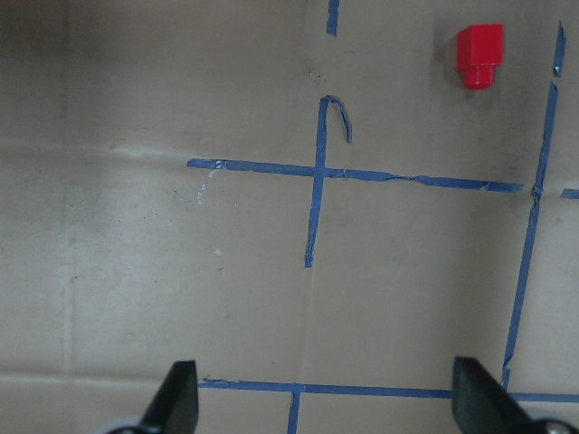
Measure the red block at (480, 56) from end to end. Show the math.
Actual span ≈ 5.8 cm
Opposite edges: (480, 24), (480, 89)
Span in the image = 89 - 24 = 65 px
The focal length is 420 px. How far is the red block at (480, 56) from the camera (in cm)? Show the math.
Distance from the camera = focal length · actual span / span in the image = 420 · 5.8 / 65 = 37.5 cm
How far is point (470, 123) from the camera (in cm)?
43.6
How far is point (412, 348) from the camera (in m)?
0.470
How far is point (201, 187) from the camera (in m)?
0.428
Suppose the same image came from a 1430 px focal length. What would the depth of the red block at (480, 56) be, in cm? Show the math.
Distance from the camera = focal length · actual span / span in the image = 1430 · 5.8 / 65 = 127.6 cm
